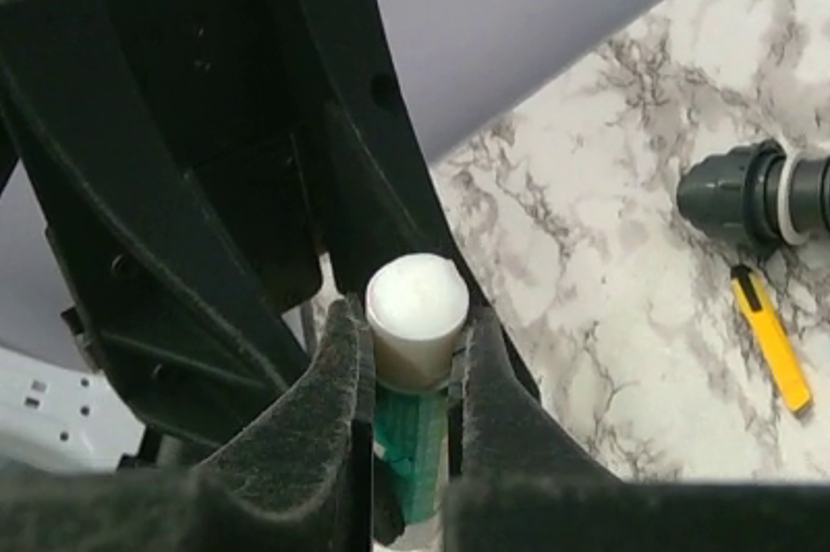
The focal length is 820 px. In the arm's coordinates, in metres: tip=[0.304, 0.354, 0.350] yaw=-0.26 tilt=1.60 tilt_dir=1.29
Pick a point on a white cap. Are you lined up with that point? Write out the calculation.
White cap: at (413, 293)
Going straight down, the gripper lands at: (433, 324)
Error right in the image ≈ 0.007 m, ignoring height (the point only appears left of the landing spot because of the viewpoint)
Error up in the image ≈ -0.005 m, ignoring height (the point only appears above the landing spot because of the viewpoint)
Image right, in the arm's axes = (cos(yaw), sin(yaw)) = (cos(-0.26), sin(-0.26)) = (0.966, -0.257)
Image up, in the arm's axes = (-sin(yaw), cos(yaw)) = (0.257, 0.966)
Move = error right × image right + error up × image up = 0.007 × (0.966, -0.257) + (-0.005) × (0.257, 0.966) = (0.005, -0.007) m
Goal = tip + move = (0.304, 0.354) + (0.005, -0.007) = (0.309, 0.347) m
Distance to move = √(0.005² + (-0.007)²) = 0.009 m
Lined up (within 0.02 m)? 0.009 < 0.02, so yes
